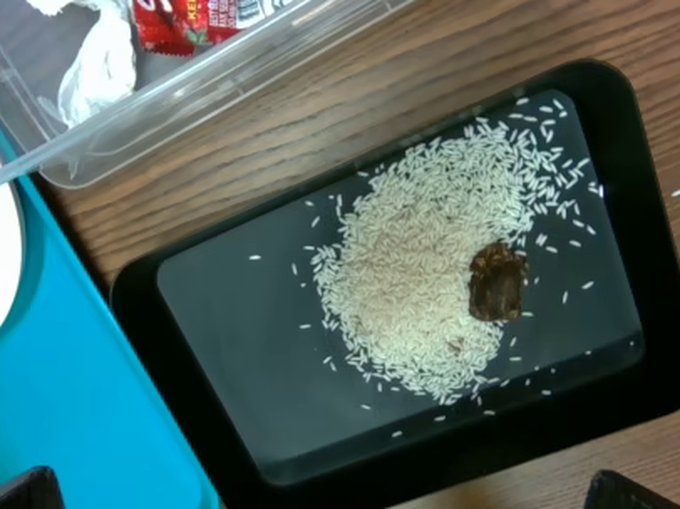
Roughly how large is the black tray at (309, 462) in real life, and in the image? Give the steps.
Physical size ≈ 28.3 cm
Edges: (187, 435), (665, 216)
Apparent size = sqrt((665 - 187)^2 + (435 - 216)^2) = 526 px
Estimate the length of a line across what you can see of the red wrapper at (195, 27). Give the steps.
Physical size ≈ 4.4 cm
Edges: (138, 27), (236, 27)
Apparent size = 236 - 138 = 98 px
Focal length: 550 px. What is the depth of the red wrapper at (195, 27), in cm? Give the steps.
Distance = focal length * physical size / apparent size = 550 * 4.4 / 98 = 24.7 cm
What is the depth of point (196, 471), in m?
0.35
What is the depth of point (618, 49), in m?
0.27
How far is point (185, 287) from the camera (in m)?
0.32
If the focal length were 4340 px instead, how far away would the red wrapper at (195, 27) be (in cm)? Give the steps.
Distance = focal length * physical size / apparent size = 4340 * 4.4 / 98 = 194.9 cm
